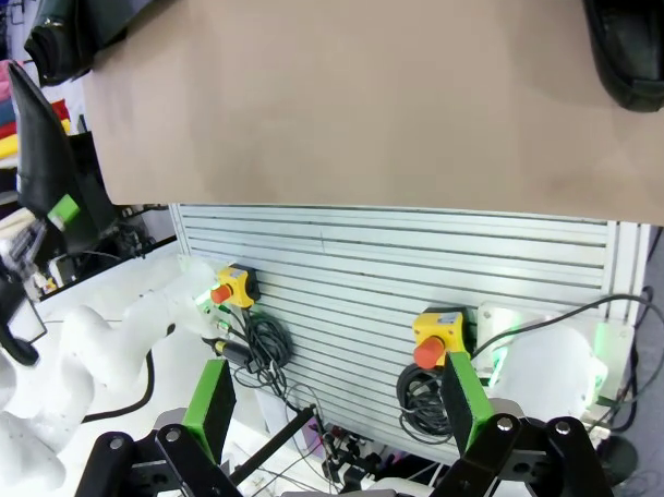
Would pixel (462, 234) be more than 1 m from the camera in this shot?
nope

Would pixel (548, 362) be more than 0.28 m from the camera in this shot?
yep

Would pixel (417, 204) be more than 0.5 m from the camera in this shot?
nope

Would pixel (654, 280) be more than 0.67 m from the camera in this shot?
yep

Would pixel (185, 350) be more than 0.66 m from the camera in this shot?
yep

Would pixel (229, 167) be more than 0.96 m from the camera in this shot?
nope

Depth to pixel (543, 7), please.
The depth is 0.267 m.

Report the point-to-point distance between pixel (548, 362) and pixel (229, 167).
~0.535 m

